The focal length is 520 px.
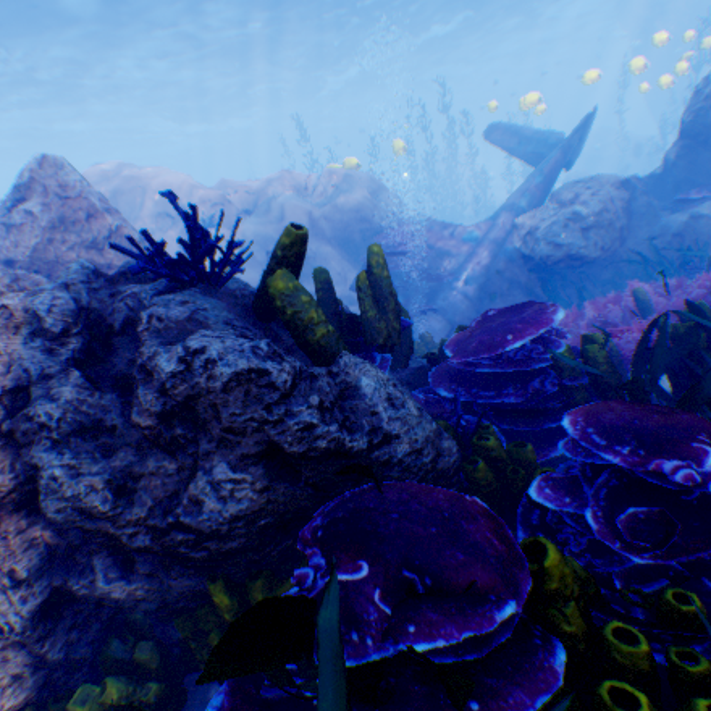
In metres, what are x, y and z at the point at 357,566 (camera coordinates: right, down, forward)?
(0.01, 0.70, 1.71)

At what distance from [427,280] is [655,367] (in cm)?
906

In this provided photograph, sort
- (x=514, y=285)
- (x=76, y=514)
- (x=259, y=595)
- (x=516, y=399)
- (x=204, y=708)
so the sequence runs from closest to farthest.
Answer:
(x=76, y=514) → (x=259, y=595) → (x=204, y=708) → (x=516, y=399) → (x=514, y=285)

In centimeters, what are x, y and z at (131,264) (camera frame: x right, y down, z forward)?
(-135, -55, 309)

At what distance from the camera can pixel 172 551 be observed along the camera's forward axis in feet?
7.85

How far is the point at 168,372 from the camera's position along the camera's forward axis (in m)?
2.29

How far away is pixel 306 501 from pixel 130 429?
3.01ft

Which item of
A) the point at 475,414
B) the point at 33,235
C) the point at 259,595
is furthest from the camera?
the point at 33,235

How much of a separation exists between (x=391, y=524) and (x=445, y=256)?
36.9 ft

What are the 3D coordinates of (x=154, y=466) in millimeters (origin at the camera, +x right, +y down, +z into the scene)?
(-942, 517, 2399)

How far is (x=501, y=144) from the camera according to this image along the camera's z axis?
50.7 ft

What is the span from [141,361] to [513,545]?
1817 mm

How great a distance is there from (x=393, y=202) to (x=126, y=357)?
14.3 meters

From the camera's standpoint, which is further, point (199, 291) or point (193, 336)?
point (199, 291)

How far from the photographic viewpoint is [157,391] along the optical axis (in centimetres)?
240

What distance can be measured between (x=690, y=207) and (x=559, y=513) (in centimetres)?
1077

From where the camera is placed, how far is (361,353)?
359 centimetres

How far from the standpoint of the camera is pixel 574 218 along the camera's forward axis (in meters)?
10.1

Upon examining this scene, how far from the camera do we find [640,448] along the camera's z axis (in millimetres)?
2081

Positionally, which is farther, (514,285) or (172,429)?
(514,285)

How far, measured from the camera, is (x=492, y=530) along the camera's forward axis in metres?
1.82

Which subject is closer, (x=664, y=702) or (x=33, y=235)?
(x=664, y=702)

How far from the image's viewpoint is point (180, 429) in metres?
2.38
